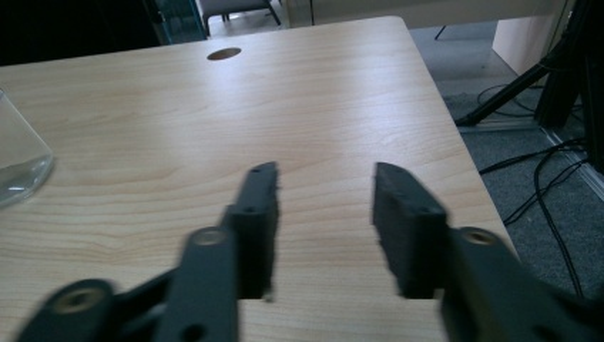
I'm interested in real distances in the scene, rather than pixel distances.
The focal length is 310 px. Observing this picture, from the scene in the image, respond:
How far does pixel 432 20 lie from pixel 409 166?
1419 mm

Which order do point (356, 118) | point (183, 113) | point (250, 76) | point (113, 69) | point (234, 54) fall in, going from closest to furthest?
point (356, 118) < point (183, 113) < point (250, 76) < point (234, 54) < point (113, 69)

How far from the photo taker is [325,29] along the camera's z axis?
0.46m

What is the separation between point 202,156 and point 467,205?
0.18 meters

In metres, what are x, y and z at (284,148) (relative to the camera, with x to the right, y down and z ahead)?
(-0.013, -0.016, 0.231)

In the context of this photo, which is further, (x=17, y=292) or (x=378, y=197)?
(x=17, y=292)

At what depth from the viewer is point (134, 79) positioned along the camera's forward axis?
416mm

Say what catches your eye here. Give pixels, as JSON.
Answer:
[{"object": "glass", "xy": [17, 153]}]

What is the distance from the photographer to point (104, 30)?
1.33 m

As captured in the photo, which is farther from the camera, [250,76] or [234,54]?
[234,54]

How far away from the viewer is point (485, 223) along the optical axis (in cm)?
15.3

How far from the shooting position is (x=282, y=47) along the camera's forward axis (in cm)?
41.9

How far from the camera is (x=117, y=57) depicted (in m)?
0.52

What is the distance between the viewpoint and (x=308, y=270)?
0.487ft

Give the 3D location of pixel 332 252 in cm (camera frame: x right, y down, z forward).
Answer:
(1.6, 4.1, 15.4)

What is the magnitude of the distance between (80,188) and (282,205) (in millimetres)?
162

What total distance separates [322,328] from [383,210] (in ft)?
0.22

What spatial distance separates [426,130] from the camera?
0.22m
